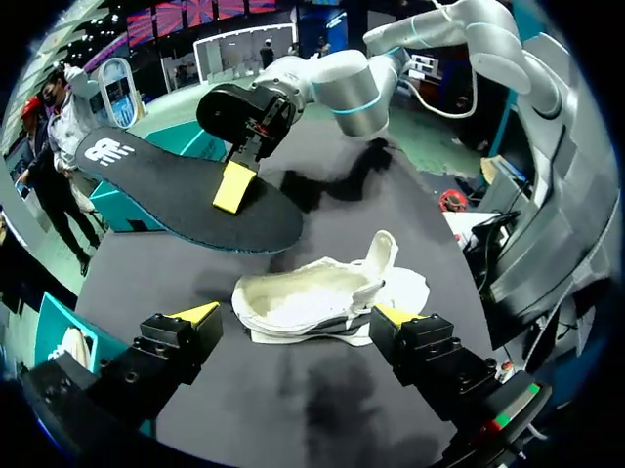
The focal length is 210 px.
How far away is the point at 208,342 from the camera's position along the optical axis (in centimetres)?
8.1

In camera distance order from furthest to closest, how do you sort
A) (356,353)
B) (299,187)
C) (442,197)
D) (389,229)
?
(442,197) → (299,187) → (389,229) → (356,353)

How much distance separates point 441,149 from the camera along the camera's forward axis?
7.421ft

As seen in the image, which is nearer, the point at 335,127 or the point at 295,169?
the point at 295,169

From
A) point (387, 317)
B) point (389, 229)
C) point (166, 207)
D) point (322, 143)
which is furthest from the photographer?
point (322, 143)

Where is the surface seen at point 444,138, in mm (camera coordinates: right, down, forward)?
(2269, -1542, 2545)

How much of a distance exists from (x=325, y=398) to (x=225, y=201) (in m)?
0.284

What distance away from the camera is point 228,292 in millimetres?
332

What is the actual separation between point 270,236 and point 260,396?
0.239 m

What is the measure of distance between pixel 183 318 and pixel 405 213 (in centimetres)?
48.1

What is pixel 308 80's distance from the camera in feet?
0.842

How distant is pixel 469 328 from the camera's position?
0.864 feet

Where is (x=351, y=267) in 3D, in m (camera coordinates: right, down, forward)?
(0.055, 0.041, 0.243)

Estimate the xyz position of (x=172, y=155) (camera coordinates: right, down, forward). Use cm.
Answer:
(-12.2, -7.1, 15.1)

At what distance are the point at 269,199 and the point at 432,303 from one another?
326mm

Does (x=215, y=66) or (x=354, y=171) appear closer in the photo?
(x=354, y=171)

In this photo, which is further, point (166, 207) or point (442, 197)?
point (442, 197)

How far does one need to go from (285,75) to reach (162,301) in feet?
1.460

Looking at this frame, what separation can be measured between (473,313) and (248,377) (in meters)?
0.416

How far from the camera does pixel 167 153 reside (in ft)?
0.487

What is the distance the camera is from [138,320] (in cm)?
28.0

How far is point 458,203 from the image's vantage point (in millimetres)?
1382

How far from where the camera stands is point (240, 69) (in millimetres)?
4308
